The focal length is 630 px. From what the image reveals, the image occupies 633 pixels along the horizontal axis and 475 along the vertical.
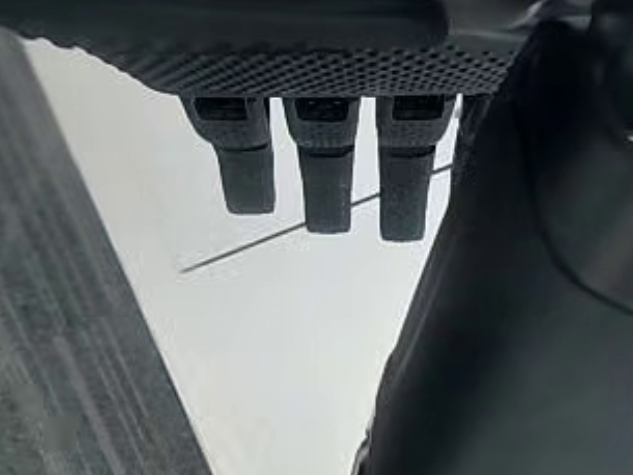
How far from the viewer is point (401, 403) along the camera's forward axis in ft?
0.219

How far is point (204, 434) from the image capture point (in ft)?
2.399

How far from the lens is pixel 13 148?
64.3 cm

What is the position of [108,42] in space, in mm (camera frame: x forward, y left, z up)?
(64, 21, 20)

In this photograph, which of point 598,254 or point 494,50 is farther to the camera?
point 494,50

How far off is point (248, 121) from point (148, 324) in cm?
60.7

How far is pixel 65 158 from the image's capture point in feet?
2.229

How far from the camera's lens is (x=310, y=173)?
176mm

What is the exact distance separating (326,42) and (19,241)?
63.4cm

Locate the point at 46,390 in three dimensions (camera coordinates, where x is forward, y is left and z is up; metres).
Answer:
(0.619, 0.251, -0.144)

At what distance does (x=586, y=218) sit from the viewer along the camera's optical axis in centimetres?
5.0

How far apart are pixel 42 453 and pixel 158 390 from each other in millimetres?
130

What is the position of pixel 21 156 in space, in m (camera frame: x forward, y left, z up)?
(0.646, 0.290, 0.080)

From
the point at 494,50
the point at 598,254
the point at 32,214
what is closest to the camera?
the point at 598,254

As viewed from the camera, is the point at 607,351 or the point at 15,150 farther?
the point at 15,150

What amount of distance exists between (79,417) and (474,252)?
651 millimetres

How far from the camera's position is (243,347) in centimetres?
64.0

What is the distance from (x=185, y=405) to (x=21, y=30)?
0.704 metres

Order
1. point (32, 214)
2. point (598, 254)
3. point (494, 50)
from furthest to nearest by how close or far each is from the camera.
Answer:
point (32, 214) > point (494, 50) > point (598, 254)

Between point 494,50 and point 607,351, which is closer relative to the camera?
point 607,351

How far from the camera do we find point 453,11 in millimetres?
54

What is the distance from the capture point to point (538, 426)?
0.190ft

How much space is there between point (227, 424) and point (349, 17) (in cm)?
68.7
